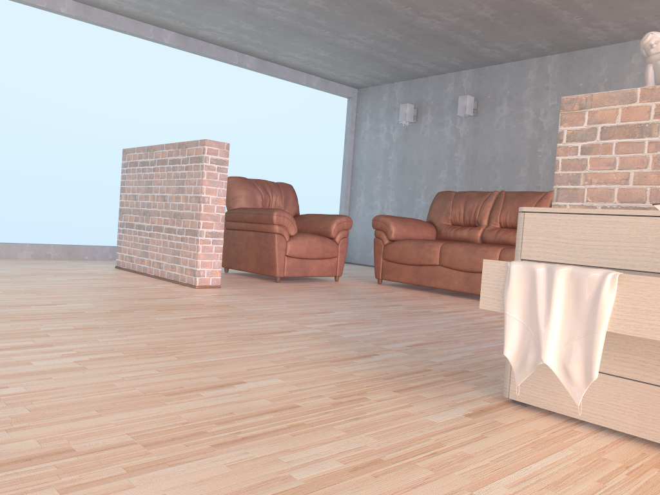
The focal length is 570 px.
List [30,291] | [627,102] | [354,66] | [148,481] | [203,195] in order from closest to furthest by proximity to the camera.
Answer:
[148,481] → [627,102] → [30,291] → [203,195] → [354,66]

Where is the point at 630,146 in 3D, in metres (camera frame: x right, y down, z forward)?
(1.03, -0.35, 1.96)

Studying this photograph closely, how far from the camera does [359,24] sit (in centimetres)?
550

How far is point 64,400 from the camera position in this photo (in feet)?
4.95

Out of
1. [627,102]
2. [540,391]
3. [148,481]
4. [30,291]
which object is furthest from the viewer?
[30,291]

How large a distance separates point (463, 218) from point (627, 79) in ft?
6.67

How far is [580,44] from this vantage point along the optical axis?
5603 mm

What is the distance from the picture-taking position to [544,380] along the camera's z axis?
66.3 inches

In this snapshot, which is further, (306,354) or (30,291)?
(30,291)

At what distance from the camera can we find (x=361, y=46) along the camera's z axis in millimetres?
6159

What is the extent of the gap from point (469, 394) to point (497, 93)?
531 cm

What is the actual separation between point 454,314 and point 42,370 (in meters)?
2.55

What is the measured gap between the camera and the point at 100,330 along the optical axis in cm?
240

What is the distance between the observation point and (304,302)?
3739 mm

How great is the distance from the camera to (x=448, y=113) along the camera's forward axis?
6929 mm

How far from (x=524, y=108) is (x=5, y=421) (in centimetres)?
597

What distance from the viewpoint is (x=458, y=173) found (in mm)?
6801

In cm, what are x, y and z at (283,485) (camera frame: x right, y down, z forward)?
(-9, 46, 111)

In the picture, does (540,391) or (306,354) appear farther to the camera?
(306,354)

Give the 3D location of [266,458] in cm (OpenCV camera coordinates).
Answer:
(-14, 46, 123)

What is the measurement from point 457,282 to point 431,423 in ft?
10.7

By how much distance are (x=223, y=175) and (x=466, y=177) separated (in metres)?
3.53
